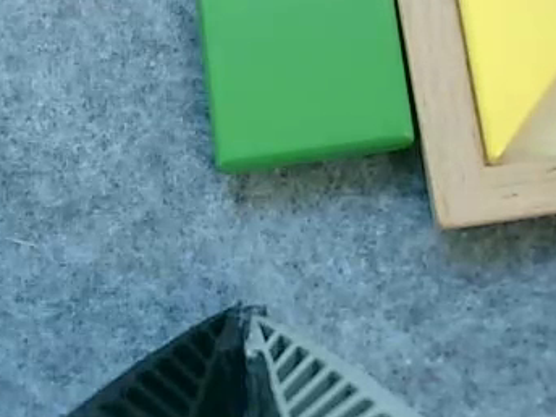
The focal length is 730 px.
The green square near (306, 63) has a depth from the camera of 4.9 in.
The 3D distance between the point at (0, 345) and the green square near (306, 63) comes to 3.0 in.
The depth of the point at (406, 33) is 4.9 in.
Measured from the camera, the point at (388, 366) is 5.0 in away.
